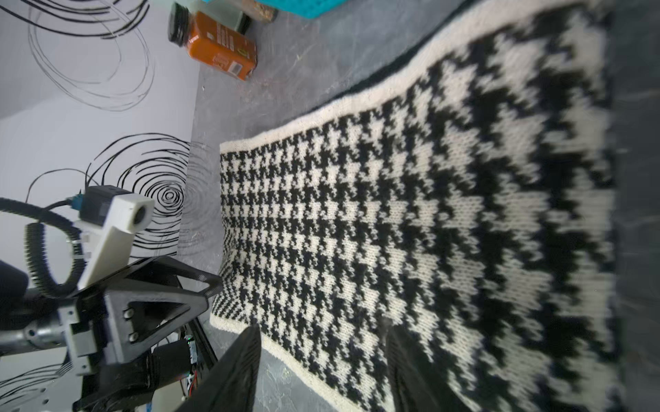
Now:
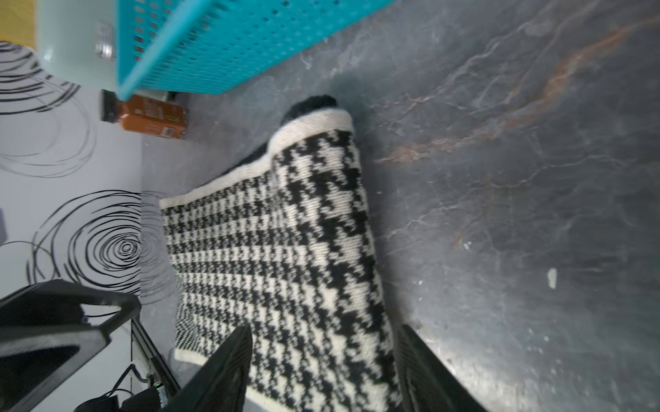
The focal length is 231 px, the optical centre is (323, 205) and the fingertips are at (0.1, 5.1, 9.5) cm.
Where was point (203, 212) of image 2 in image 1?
[272, 159]
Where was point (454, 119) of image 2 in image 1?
out of view
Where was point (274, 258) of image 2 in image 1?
[385, 218]
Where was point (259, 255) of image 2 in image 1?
[354, 214]
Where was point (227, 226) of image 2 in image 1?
[305, 176]
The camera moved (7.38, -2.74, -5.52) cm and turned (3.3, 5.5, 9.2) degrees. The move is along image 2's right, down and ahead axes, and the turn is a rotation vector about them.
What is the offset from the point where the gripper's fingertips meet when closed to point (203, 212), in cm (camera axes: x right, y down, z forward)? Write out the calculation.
Same point in image 1: (272, 159)
Lens distortion: small
Corrected for the turn = (272, 159) rotated by (-3.3, -5.5, -9.2) degrees = (243, 182)
Parallax in x = 243 − 203 = 40 px
Pixels from centre = 243 − 323 = -80 px
Depth = (focal length × move right − pixels from centre × move ahead) ÷ parallax = (231 × 7.38 − (-80) × (-5.52)) ÷ 40 = (1704.78 − 441.6) ÷ 40 = 1263.18 ÷ 40 = 31.6 cm
Right of the camera ≈ -16.5 cm
Down from the camera ≈ 0.8 cm
Offset = (right, down, depth) − fingertips = (-16.5, 0.8, 31.6) − (0.1, 5.1, 9.5) = (-16.6, -4.3, 22.1) cm
Between the fingers? no
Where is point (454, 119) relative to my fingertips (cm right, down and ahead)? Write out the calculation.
Same point in image 1: out of view, so can't triangulate
Depth by eye ≈ 13.7 cm
Right of the camera ≈ 7.8 cm
Down from the camera ≈ -4.7 cm
Offset = (right, down, depth) − fingertips = (7.8, -4.7, 13.7) − (0.1, 5.1, 9.5) = (7.7, -9.8, 4.2) cm
Between the fingers? no
